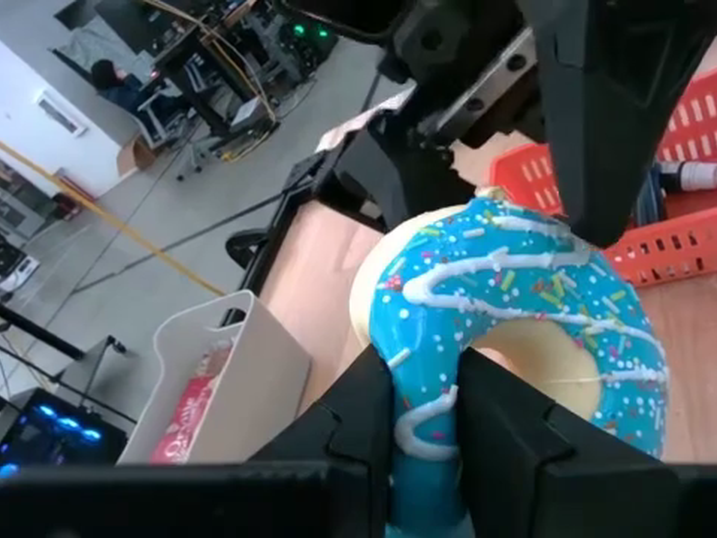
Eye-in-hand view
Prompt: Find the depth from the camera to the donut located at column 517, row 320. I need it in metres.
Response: 0.100 m

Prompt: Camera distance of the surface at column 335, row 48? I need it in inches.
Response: 181.2 in

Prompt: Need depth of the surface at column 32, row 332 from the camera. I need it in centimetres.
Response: 282.4 cm

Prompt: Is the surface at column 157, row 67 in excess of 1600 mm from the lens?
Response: Yes

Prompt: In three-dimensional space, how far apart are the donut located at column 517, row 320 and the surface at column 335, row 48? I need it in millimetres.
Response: 4974 mm

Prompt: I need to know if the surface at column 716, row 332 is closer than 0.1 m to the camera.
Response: No

